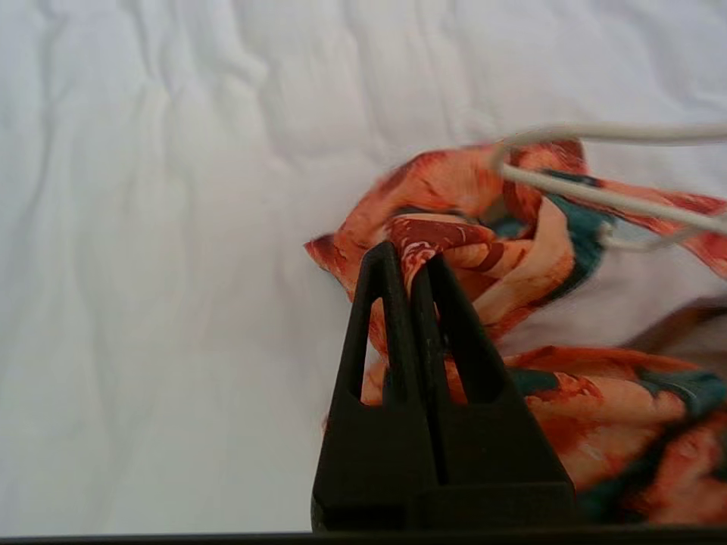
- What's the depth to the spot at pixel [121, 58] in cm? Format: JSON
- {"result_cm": 30.5}
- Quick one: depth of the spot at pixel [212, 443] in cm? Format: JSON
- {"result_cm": 27.2}
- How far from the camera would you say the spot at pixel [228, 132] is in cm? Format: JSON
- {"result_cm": 30.3}
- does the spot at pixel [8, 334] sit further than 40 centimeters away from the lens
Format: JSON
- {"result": false}
